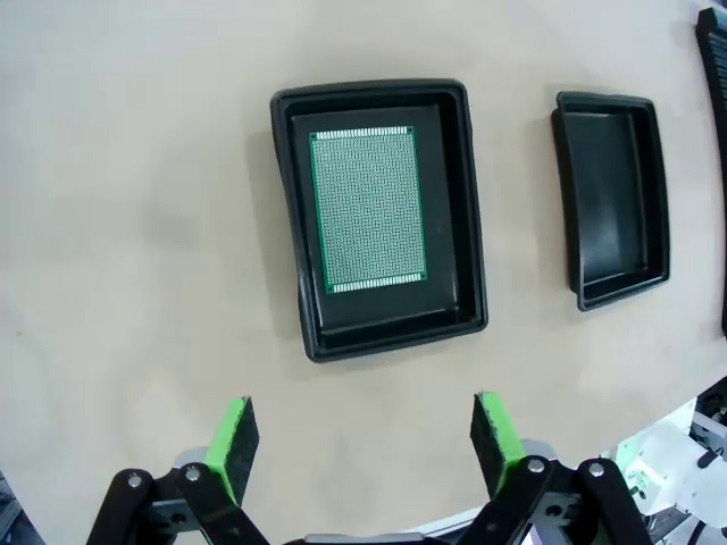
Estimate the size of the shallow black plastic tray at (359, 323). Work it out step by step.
Actual span ≈ 18.8 cm
Edge pixels: (365, 82), (402, 346)
Apparent span = √((402 − 365)² + (346 − 82)²) = 267 px
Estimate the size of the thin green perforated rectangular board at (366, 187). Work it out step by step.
Actual span ≈ 12.0 cm
Edge pixels: (360, 128), (377, 286)
Apparent span = √((377 − 360)² + (286 − 128)²) = 159 px
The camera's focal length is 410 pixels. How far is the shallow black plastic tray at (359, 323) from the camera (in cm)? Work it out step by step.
Depth = focal length × actual span / apparent span = 410 × 18.8 / 267 = 28.9 cm
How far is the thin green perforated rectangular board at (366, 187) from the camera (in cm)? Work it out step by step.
Depth = focal length × actual span / apparent span = 410 × 12.0 / 159 = 30.9 cm
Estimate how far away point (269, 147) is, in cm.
27.9
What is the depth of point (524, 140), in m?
0.317
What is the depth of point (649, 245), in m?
0.355
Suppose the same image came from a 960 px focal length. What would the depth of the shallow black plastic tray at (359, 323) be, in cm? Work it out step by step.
Depth = focal length × actual span / apparent span = 960 × 18.8 / 267 = 67.6 cm
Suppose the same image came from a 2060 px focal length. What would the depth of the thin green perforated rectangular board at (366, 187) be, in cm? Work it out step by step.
Depth = focal length × actual span / apparent span = 2060 × 12.0 / 159 = 155.5 cm
